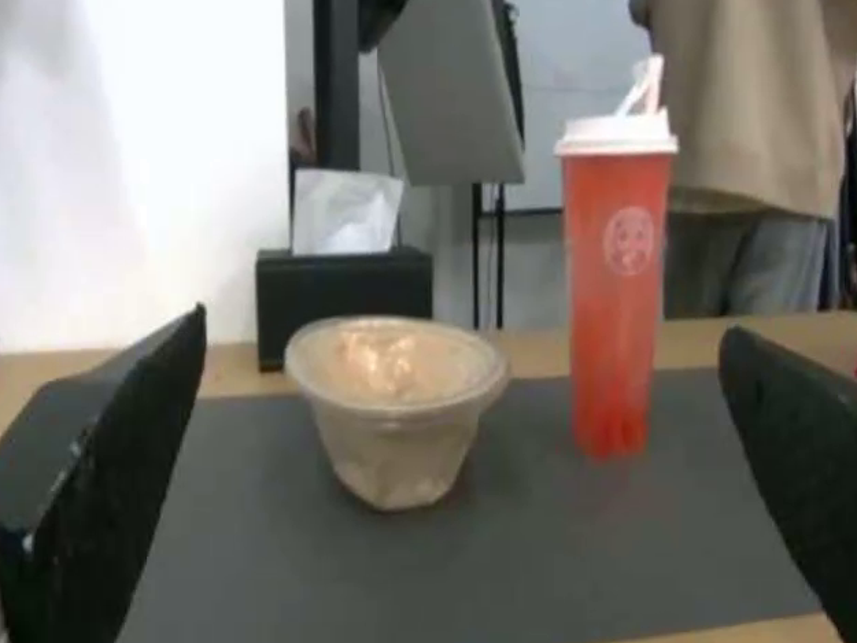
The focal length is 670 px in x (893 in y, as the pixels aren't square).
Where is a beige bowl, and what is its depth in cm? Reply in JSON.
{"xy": [384, 442], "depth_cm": 38.8}
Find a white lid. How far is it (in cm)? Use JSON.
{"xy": [631, 130], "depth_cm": 46.0}
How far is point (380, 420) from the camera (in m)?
0.372
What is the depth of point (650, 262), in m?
0.477
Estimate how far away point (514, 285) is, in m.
3.069
